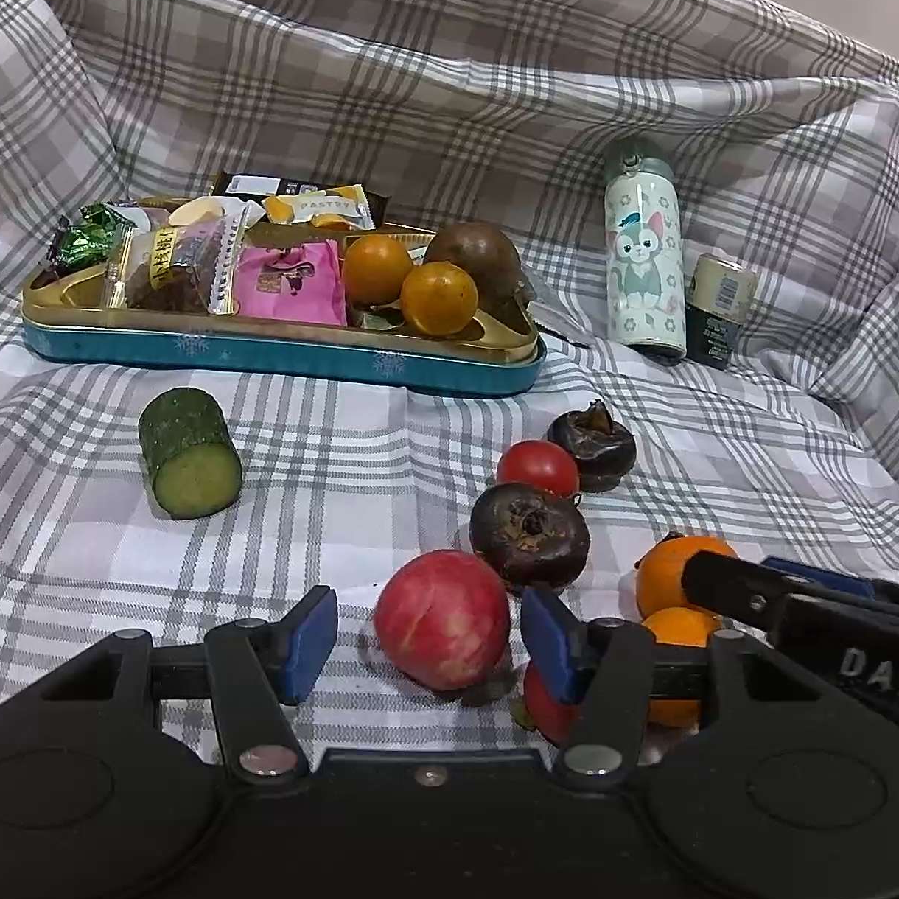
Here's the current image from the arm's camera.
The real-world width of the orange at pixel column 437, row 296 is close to 3.9 centimetres.
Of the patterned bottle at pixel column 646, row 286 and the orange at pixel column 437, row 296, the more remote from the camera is the patterned bottle.
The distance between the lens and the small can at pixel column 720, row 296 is 40.1 centimetres.
